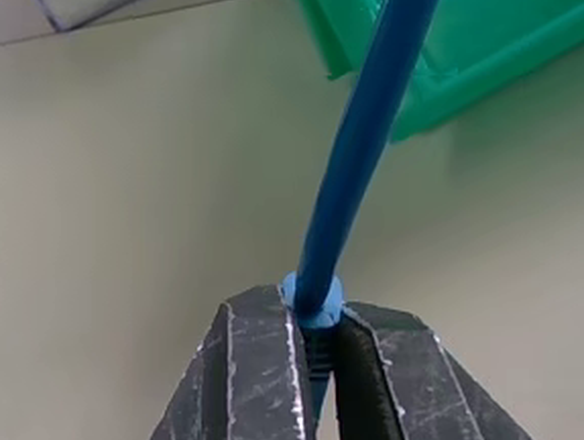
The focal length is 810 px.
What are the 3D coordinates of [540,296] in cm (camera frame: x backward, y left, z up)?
(-17.9, -5.5, -1.7)

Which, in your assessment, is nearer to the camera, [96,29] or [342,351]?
[342,351]

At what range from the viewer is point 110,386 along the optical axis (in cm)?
20.7

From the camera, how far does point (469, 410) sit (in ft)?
0.240

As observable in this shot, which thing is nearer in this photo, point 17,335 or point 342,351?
point 342,351

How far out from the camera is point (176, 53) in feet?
0.971

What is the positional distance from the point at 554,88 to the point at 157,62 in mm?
144

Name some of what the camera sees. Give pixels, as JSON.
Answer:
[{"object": "blue cable", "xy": [395, 80]}]

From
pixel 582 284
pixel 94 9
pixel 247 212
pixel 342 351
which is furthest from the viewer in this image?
pixel 94 9

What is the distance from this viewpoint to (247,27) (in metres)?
0.289

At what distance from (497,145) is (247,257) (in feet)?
0.234

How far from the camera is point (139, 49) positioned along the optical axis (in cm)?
30.7

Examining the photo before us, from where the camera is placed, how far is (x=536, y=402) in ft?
0.538

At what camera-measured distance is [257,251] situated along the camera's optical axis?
0.218m

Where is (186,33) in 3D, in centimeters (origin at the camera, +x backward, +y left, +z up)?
(-30.1, 3.9, 6.8)

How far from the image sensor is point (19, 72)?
331 mm

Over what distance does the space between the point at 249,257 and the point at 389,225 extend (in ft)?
0.127

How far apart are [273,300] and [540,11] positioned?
13.5 cm
